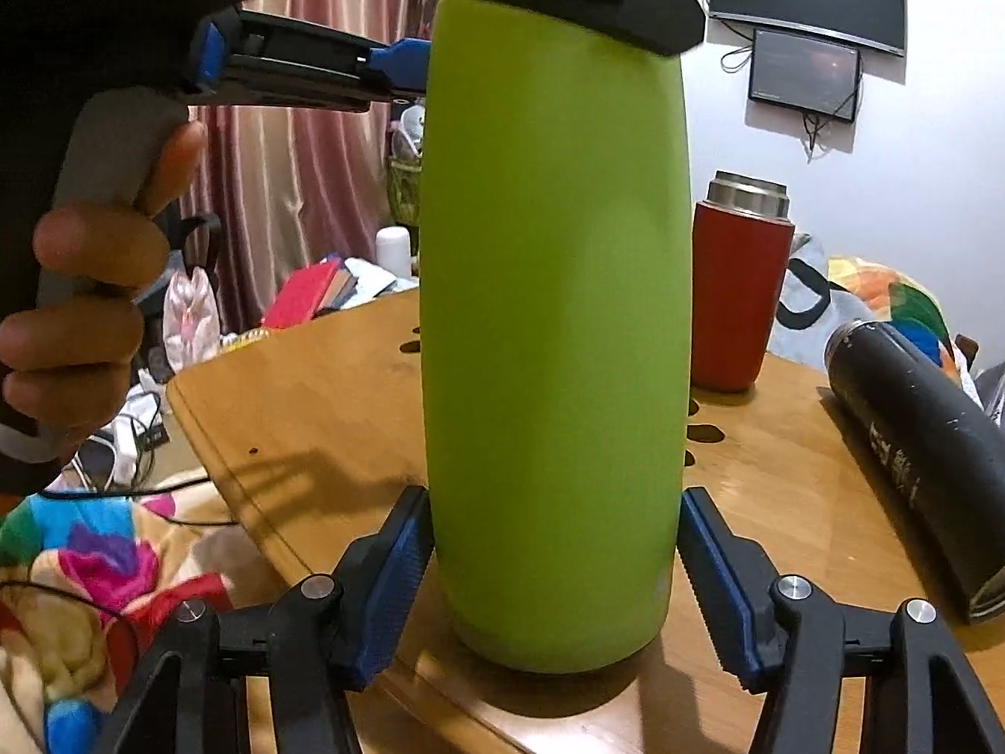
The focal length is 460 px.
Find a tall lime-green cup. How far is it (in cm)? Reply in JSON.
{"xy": [554, 183], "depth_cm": 7.5}
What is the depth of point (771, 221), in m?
0.219
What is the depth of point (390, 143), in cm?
186.2
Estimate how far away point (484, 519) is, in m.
0.092
